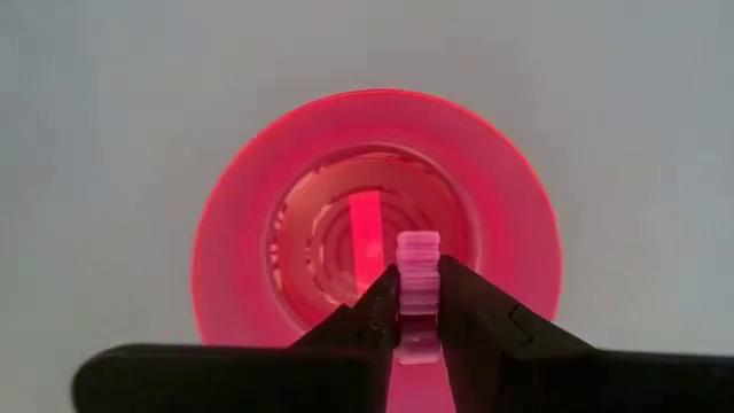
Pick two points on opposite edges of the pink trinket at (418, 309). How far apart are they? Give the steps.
Actual size ~ 3.4 cm
Edges: (418, 231), (418, 364)
Apparent size = 364 - 231 = 133 px
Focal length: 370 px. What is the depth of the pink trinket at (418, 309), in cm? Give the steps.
Distance = focal length * actual size / apparent size = 370 * 3.4 / 133 = 9.5 cm
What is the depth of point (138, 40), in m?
0.143
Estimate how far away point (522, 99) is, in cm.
16.1
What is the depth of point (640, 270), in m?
0.177
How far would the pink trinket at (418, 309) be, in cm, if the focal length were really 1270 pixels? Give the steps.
Distance = focal length * actual size / apparent size = 1270 * 3.4 / 133 = 32.5 cm
